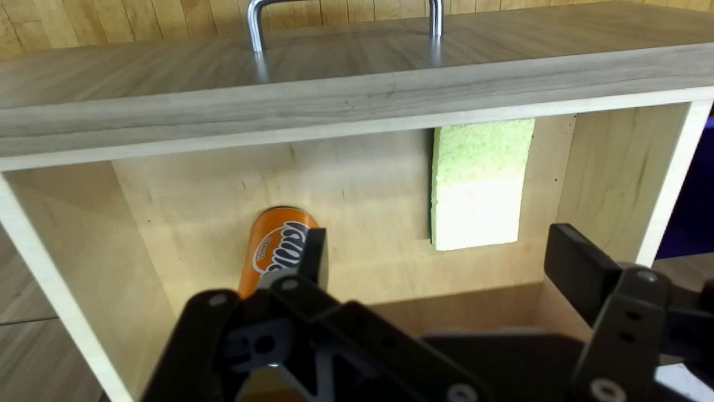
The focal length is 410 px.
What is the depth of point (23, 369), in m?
0.352
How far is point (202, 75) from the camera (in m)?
0.188
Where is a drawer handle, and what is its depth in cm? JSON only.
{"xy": [254, 25], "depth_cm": 22.0}
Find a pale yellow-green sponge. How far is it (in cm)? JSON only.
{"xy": [479, 149], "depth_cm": 28.9}
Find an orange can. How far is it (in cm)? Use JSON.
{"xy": [283, 224], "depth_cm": 29.5}
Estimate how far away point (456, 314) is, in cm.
39.7
